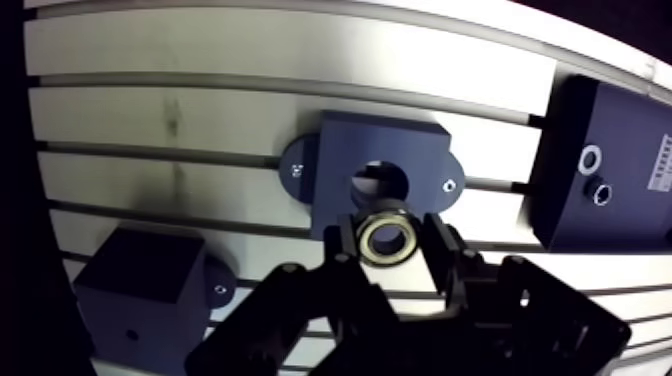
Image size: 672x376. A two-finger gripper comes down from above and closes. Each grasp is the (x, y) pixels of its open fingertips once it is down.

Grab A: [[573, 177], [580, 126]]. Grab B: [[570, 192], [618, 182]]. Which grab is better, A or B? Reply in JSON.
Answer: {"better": "B", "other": "misses"}

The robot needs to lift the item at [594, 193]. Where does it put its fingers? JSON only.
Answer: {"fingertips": [[580, 210], [609, 165]]}

